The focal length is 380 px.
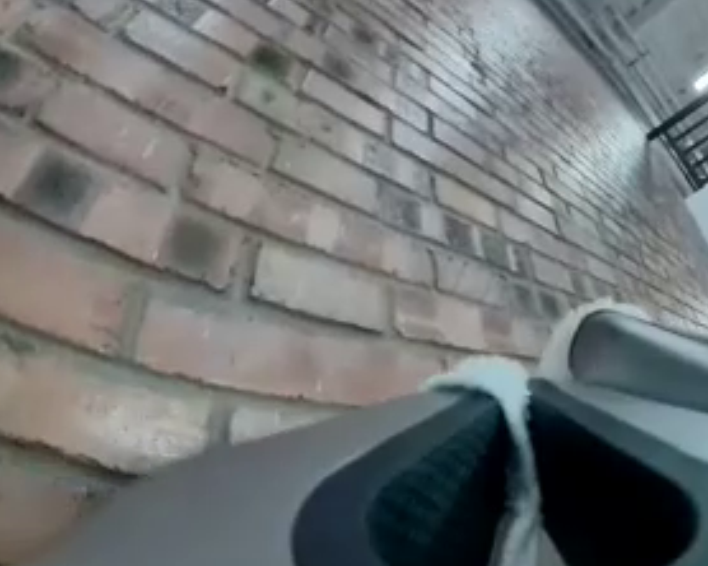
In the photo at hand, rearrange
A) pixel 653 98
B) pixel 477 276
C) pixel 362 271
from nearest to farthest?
pixel 362 271
pixel 477 276
pixel 653 98

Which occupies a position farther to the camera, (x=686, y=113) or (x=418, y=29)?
(x=686, y=113)

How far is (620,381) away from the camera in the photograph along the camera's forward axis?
0.264 feet

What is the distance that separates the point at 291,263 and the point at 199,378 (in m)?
0.109

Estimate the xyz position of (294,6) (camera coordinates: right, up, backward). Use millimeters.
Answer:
(-106, 352, -450)

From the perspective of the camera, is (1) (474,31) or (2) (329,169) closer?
(2) (329,169)

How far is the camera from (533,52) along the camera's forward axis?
3.961 feet

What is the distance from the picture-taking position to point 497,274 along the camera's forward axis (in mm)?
453

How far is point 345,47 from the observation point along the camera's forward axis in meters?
0.479

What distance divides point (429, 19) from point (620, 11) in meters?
4.414

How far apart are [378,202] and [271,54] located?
0.668ft

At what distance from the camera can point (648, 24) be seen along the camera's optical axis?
288.7cm

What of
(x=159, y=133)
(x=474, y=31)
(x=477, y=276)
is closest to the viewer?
(x=159, y=133)

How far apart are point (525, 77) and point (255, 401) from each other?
1.100 meters

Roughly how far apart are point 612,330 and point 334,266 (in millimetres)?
267

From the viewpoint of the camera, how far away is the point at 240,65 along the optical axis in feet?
1.196

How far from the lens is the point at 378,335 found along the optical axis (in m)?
0.334

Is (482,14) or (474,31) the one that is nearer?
(474,31)

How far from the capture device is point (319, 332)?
309mm

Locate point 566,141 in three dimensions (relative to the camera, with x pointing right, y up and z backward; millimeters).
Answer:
(564, 378, -882)

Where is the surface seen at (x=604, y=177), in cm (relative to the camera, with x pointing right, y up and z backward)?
(74.4, 30.2, -95.7)

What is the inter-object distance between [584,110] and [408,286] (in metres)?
1.428

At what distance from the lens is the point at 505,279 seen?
18.02 inches
